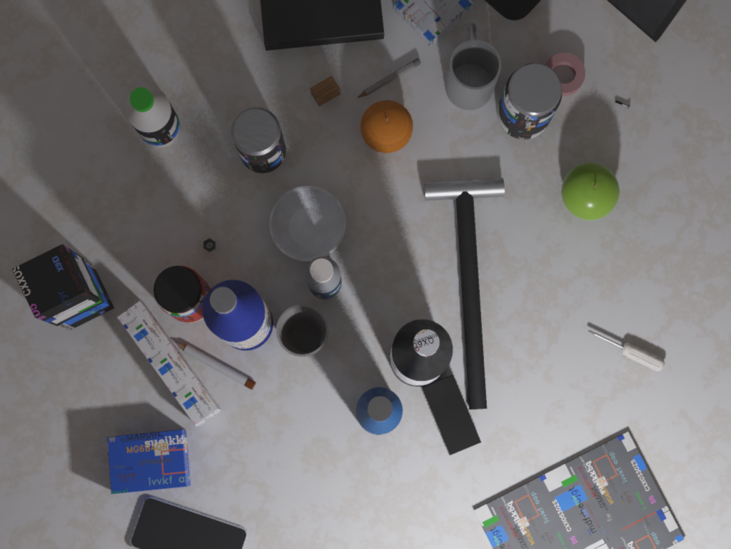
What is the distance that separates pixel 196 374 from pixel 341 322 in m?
0.213

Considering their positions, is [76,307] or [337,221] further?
[337,221]

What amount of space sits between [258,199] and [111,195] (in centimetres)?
20.8

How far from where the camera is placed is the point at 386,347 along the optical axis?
1844mm

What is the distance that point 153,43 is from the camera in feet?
6.235

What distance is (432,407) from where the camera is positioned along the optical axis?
180.6 cm

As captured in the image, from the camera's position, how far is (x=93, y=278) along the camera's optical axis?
1.787 m

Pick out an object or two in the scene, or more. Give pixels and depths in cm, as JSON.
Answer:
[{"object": "hammer", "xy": [469, 271], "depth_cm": 183.2}, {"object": "cup", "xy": [302, 330], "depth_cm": 184.3}]

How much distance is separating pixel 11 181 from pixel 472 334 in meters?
0.684

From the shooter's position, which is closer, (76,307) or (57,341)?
(76,307)

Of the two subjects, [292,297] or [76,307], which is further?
[292,297]

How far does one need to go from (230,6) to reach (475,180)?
1.420ft

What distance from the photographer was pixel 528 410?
6.012 feet

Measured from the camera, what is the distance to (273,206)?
1.870m

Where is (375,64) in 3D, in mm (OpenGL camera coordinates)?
(15, 299, -1896)

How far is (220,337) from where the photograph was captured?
65.31 inches

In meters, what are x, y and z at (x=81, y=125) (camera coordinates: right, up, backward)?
(-0.403, 0.211, -1.885)

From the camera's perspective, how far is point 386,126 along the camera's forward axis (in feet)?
5.956
